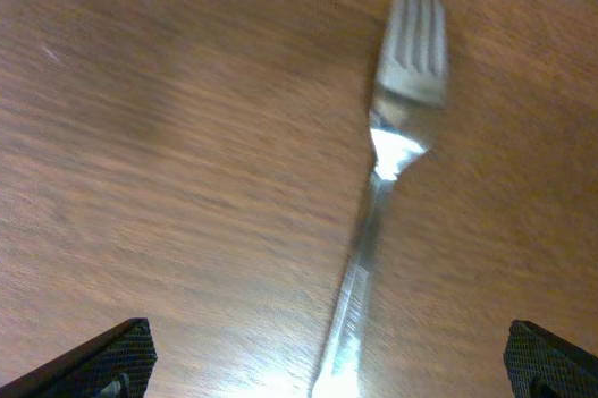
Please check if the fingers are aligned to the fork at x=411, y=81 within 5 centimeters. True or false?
False.
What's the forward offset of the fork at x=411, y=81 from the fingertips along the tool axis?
About 82 millimeters.
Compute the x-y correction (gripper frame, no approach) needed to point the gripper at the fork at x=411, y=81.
Right by 34 millimeters, up by 54 millimeters.
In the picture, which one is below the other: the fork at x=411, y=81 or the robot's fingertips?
The robot's fingertips.
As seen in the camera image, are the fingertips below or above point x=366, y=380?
Above.
